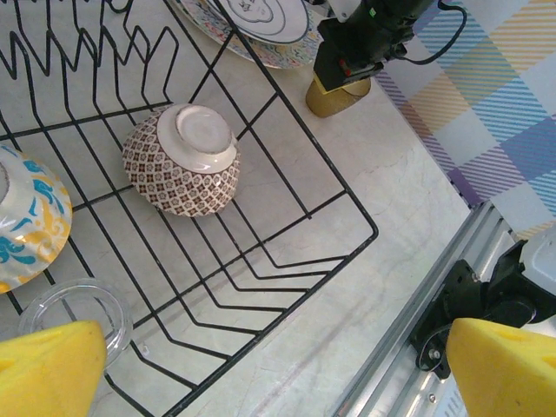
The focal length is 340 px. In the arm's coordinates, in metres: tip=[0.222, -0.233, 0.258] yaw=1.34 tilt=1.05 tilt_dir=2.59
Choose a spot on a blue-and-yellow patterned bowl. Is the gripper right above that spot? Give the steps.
Blue-and-yellow patterned bowl: at (26, 229)
Spot straight below the gripper: (131, 380)
Gap right in the image ≈ -0.094 m
Gap up in the image ≈ 0.084 m
Image right, in the arm's axes = (cos(yaw), sin(yaw)) = (cos(1.34), sin(1.34)) = (0.229, 0.973)
Image up, in the arm's axes = (-sin(yaw), cos(yaw)) = (-0.973, 0.229)
Move = gap right * image right + gap up * image up = -0.094 * (0.229, 0.973) + 0.084 * (-0.973, 0.229) = (-0.103, -0.072) m
Goal = tip + move = (0.222, -0.233) + (-0.103, -0.072) = (0.119, -0.305) m
Length of the move = sqrt((-0.103)^2 + (-0.072)^2) = 0.126 m
Lined up (within 0.02 m)? 0.126 >= 0.02, so no
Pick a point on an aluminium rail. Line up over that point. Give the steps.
Aluminium rail: at (415, 310)
Spot straight below the gripper: (131, 380)
Gap right in the image ≈ 0.351 m
Gap up in the image ≈ 0.093 m
Image right, in the arm's axes = (cos(yaw), sin(yaw)) = (cos(1.34), sin(1.34)) = (0.229, 0.973)
Image up, in the arm's axes = (-sin(yaw), cos(yaw)) = (-0.973, 0.229)
Move = gap right * image right + gap up * image up = 0.351 * (0.229, 0.973) + 0.093 * (-0.973, 0.229) = (-0.010, 0.363) m
Goal = tip + move = (0.222, -0.233) + (-0.010, 0.363) = (0.212, 0.130) m
Length of the move = sqrt((-0.010)^2 + 0.363^2) = 0.363 m
Lined up before the move (within 0.02 m)? 0.363 >= 0.02, so no
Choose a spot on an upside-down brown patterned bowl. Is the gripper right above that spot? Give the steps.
Upside-down brown patterned bowl: at (183, 160)
Spot straight below the gripper: (131, 380)
Gap right in the image ≈ -0.003 m
Gap up in the image ≈ 0.164 m
Image right, in the arm's axes = (cos(yaw), sin(yaw)) = (cos(1.34), sin(1.34)) = (0.229, 0.973)
Image up, in the arm's axes = (-sin(yaw), cos(yaw)) = (-0.973, 0.229)
Move = gap right * image right + gap up * image up = -0.003 * (0.229, 0.973) + 0.164 * (-0.973, 0.229) = (-0.160, 0.035) m
Goal = tip + move = (0.222, -0.233) + (-0.160, 0.035) = (0.062, -0.198) m
Length of the move = sqrt((-0.160)^2 + 0.035^2) = 0.164 m
Lined up (within 0.02 m)? 0.164 >= 0.02, so no
